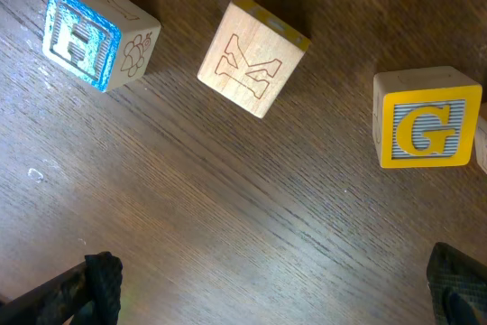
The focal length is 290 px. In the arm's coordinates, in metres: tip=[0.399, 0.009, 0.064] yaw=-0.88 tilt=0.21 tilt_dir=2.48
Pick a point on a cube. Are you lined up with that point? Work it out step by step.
Cube: pixel (426, 98)
Going straight down, the gripper lands at: (291, 164)
Offset right in the image ≈ 0.048 m
Offset up in the image ≈ 0.047 m
Image right, in the arm's axes = (cos(yaw), sin(yaw)) = (cos(-0.88), sin(-0.88)) = (0.637, -0.771)
Image up, in the arm's axes = (-sin(yaw), cos(yaw)) = (0.771, 0.637)
Move = offset right · image right + offset up · image up = 0.048 · (0.637, -0.771) + 0.047 · (0.771, 0.637) = (0.067, -0.007) m
Goal = tip + move = (0.399, 0.009) + (0.067, -0.007) = (0.466, 0.002) m
Length of the move = √(0.067² + (-0.007)²) = 0.067 m
Lined up (within 0.02 m)? 0.067 ≥ 0.02, so no
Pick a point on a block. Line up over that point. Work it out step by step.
Block: pixel (258, 48)
Going straight down, the gripper lands at: (291, 164)
Offset right in the image ≈ -0.012 m
Offset up in the image ≈ 0.061 m
Image right, in the arm's axes = (cos(yaw), sin(yaw)) = (cos(-0.88), sin(-0.88)) = (0.637, -0.771)
Image up, in the arm's axes = (-sin(yaw), cos(yaw)) = (0.771, 0.637)
Move = offset right · image right + offset up · image up = -0.012 · (0.637, -0.771) + 0.061 · (0.771, 0.637) = (0.039, 0.048) m
Goal = tip + move = (0.399, 0.009) + (0.039, 0.048) = (0.438, 0.057) m
Length of the move = √(0.039² + 0.048²) = 0.062 m
Lined up to begin with (within 0.02 m)? 0.062 ≥ 0.02, so no
